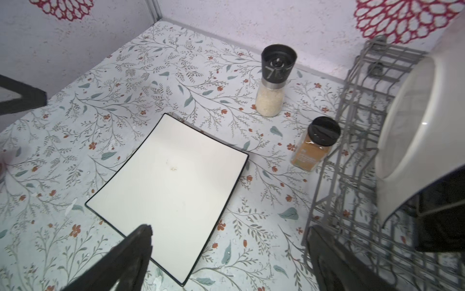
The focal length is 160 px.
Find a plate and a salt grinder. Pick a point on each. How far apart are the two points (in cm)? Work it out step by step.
Plate: at (171, 181), depth ~ 31.5 cm
Salt grinder: at (273, 83), depth ~ 30.6 cm
Offset in the image plane ~ 26.2 cm
Depth offset = 31.5 - 30.6 = 0.9 cm
Distance = sqrt(offset in the image plane**2 + depth offset**2) = sqrt(26.2**2 + 0.9**2) = 26.2 cm
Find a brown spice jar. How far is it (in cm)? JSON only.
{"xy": [314, 146], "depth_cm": 25.0}
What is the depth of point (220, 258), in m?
0.259
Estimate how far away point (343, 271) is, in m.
0.067
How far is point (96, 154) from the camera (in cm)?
35.8
